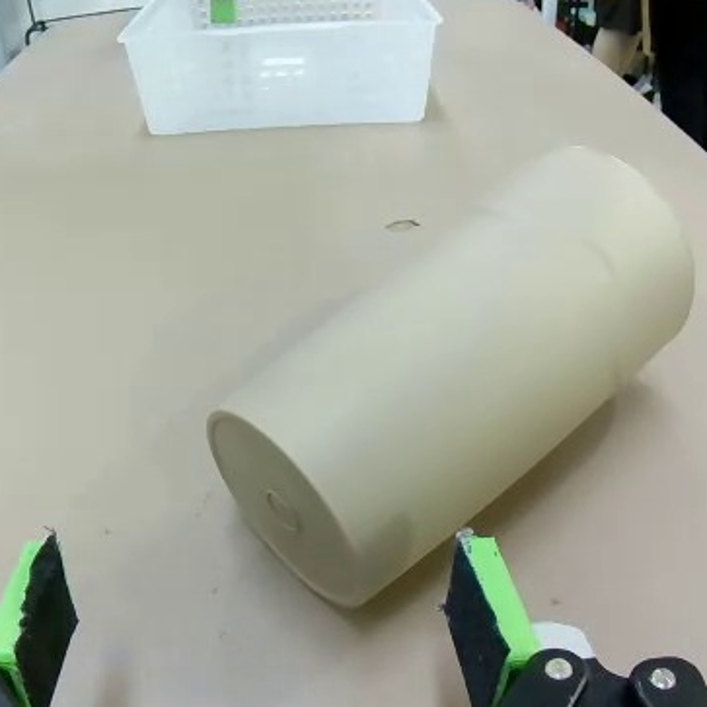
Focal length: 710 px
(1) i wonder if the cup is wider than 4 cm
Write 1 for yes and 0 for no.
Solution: 1
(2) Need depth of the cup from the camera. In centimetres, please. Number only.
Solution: 17.1
